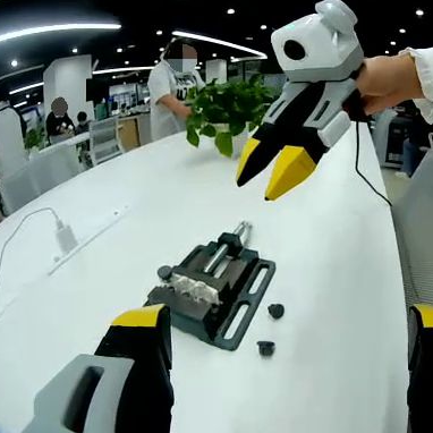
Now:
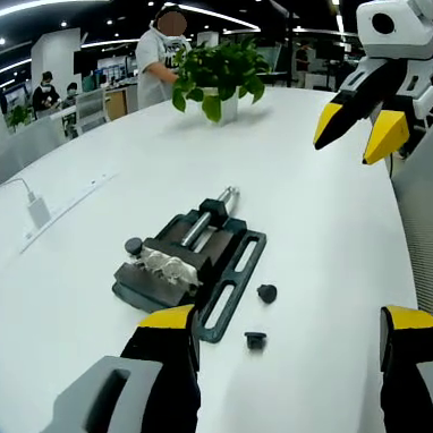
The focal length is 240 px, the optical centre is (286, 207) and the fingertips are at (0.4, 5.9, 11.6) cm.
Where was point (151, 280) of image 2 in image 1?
[179, 300]
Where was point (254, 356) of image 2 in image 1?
[265, 361]
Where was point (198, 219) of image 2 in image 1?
[217, 250]
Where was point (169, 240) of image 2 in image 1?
[193, 268]
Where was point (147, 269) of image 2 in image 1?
[176, 291]
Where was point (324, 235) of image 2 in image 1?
[326, 262]
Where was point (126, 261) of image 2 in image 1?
[157, 284]
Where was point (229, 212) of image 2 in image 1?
[243, 244]
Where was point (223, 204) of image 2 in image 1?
[238, 237]
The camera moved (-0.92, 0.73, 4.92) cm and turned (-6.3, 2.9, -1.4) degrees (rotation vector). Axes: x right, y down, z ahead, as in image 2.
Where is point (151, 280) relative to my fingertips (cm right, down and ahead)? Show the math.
Same point in image 1: (179, 300)
Lens distortion: too large to triangulate
Depth: about 17.7 cm
Right of the camera: about -11.6 cm
Down from the camera: about 6.3 cm
Offset = (right, down, depth) - fingertips = (-11.6, 6.3, 17.7) - (0.4, 5.9, 11.6) = (-12.0, 0.4, 6.1) cm
Between the fingers? no
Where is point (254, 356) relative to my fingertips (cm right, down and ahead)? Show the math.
Same point in image 1: (265, 361)
Lens distortion: too large to triangulate
Depth: about 17.2 cm
Right of the camera: about -2.7 cm
Down from the camera: about 12.5 cm
Offset = (right, down, depth) - fingertips = (-2.7, 12.5, 17.2) - (0.4, 5.9, 11.6) = (-3.1, 6.6, 5.6) cm
Between the fingers? no
